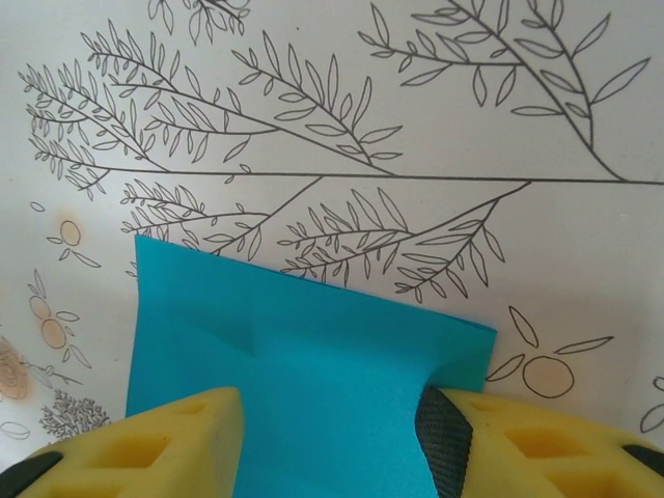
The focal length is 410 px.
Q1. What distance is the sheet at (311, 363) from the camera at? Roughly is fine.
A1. Roughly 4 inches from the viewpoint.

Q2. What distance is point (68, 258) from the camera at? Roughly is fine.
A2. Roughly 5 inches from the viewpoint.

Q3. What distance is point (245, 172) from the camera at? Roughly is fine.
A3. Roughly 4 inches from the viewpoint.

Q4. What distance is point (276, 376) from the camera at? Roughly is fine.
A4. Roughly 4 inches from the viewpoint.

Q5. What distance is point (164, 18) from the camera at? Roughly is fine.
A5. Roughly 4 inches from the viewpoint.

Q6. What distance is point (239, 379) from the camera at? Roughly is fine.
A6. Roughly 4 inches from the viewpoint.

